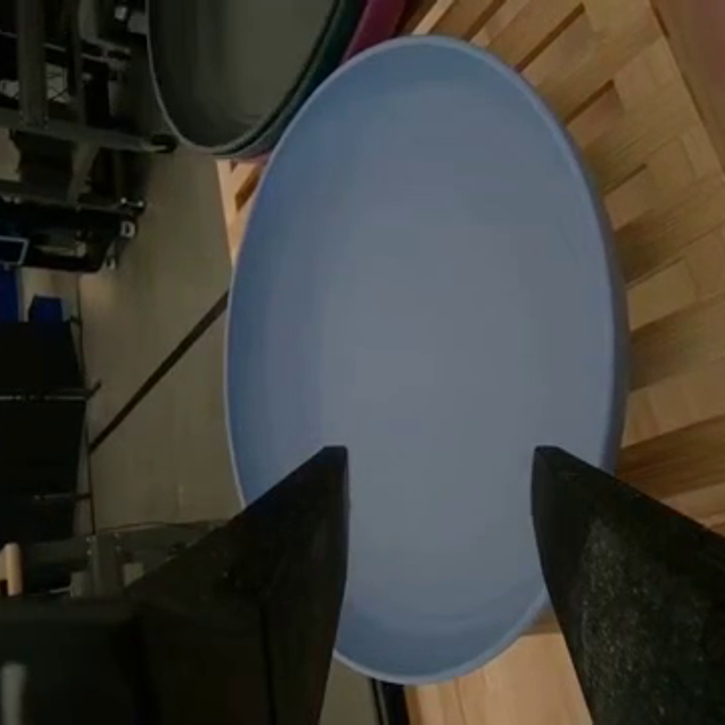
**How far apart are the fingertips and the blue plate at (425,313)? Give it in metres.**
0.115

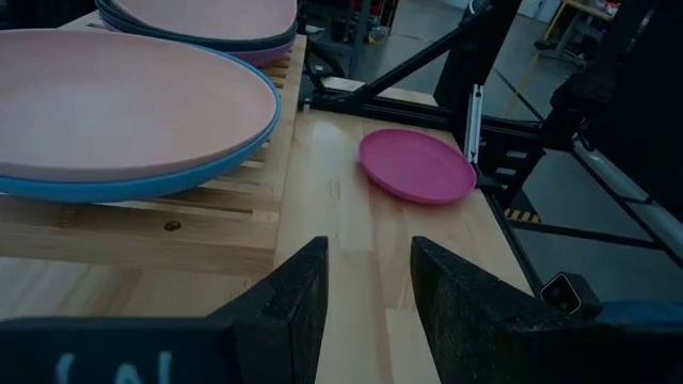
**How far apart are the fingertips and the blue plate at (153,187)? Give it in metres.**
0.110

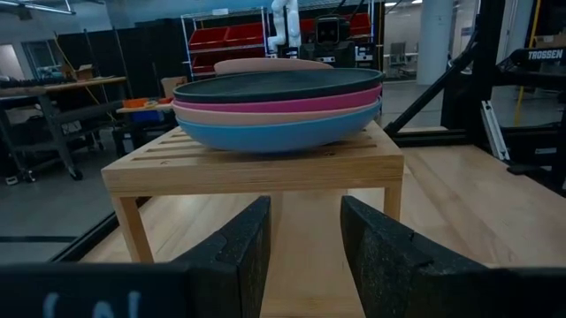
**How far apart are the fingertips and the blue plate at (294,136)? Give it in metres.**
0.102

